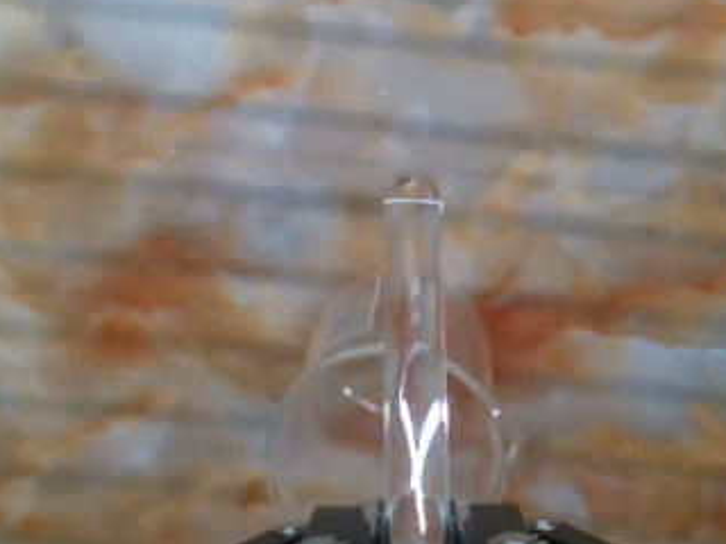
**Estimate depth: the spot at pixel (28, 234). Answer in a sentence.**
From where the picture was taken, the spot at pixel (28, 234) is about 0.509 m away.

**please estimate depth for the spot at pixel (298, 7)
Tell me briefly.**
The depth at the spot at pixel (298, 7) is 0.466 m.

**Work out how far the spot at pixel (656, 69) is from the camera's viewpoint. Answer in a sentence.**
Along the camera's viewing axis, the spot at pixel (656, 69) is 0.461 m out.

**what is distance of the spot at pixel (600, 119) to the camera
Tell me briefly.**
The depth at the spot at pixel (600, 119) is 0.470 m.

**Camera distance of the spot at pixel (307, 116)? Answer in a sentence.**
In camera coordinates, the spot at pixel (307, 116) has a depth of 0.481 m.

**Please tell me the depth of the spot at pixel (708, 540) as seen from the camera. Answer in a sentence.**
In this image, the depth of the spot at pixel (708, 540) is roughly 0.530 m.

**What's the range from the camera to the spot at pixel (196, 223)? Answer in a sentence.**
Measured from the camera, the spot at pixel (196, 223) is 0.501 m away.

